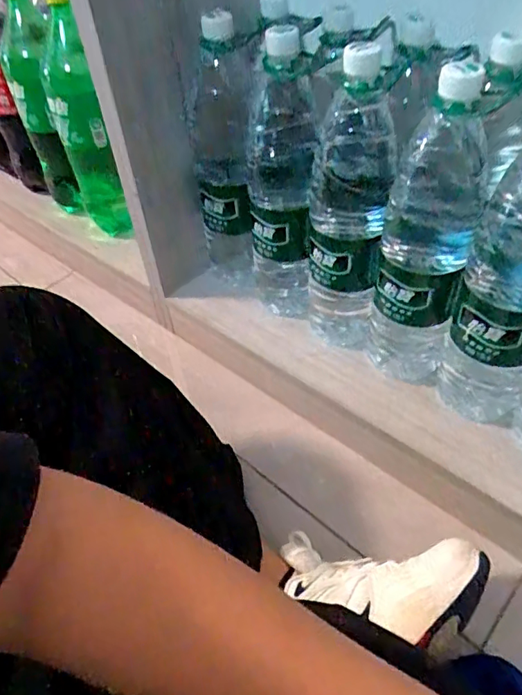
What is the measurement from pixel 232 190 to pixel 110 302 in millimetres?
331

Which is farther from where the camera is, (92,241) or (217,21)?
(92,241)

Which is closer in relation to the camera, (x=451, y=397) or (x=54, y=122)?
(x=451, y=397)

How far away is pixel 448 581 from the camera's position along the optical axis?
0.429 metres

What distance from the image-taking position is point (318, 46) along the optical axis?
55.0cm

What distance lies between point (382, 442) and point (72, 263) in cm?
63.2

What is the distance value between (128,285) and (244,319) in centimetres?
22.3

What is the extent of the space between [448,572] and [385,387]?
0.744ft

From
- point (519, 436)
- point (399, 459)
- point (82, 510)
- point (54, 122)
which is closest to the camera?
point (82, 510)

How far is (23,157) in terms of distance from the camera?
924mm

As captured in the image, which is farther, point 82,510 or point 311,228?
point 311,228

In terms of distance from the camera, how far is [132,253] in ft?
3.046

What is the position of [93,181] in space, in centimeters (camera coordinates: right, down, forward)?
(-28.7, -28.5, 89.4)

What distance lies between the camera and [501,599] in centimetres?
50.9

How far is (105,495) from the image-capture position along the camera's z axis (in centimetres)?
24.6

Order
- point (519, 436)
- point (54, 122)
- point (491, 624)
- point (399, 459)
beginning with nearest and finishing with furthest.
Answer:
point (491, 624) < point (519, 436) < point (399, 459) < point (54, 122)

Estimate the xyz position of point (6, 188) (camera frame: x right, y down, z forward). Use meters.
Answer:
(-0.480, -0.301, 0.983)

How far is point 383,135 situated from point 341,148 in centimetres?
4.3

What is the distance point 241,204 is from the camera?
62.2cm

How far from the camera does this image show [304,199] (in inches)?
22.43

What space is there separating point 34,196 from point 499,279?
0.837 meters

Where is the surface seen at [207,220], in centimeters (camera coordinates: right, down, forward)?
(-6.8, -16.2, 66.0)

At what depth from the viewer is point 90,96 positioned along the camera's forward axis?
65.3cm
